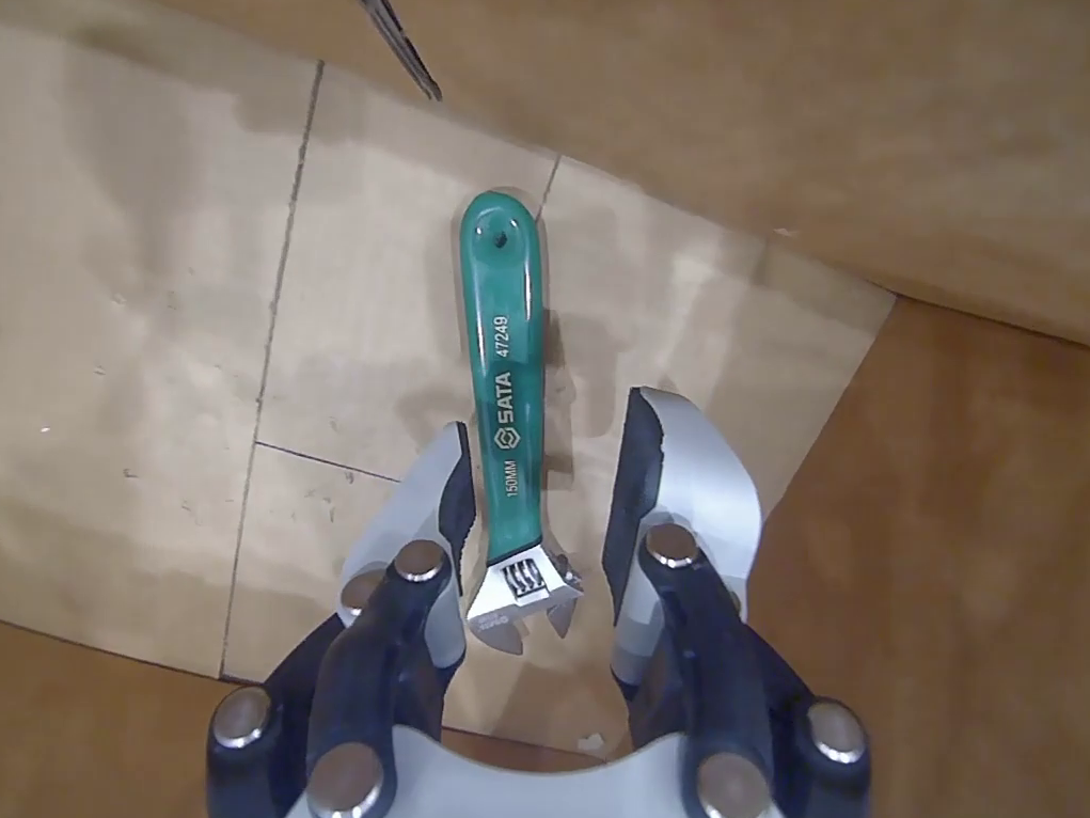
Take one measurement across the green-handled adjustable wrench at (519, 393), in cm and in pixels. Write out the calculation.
True span ≈ 13.4 cm
Edges: (515, 199), (524, 618)
Span in the image = √((524 − 515)² + (618 − 199)²) = 419 px
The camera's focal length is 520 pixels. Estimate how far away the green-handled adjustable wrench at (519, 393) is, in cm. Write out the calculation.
Depth = focal length × true span / span in the image = 520 × 13.4 / 419 = 16.6 cm
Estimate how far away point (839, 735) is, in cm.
6.6
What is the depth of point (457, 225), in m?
0.140
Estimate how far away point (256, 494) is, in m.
0.171
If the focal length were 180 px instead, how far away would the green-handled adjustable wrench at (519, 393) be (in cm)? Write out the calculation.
Depth = focal length × true span / span in the image = 180 × 13.4 / 419 = 5.8 cm
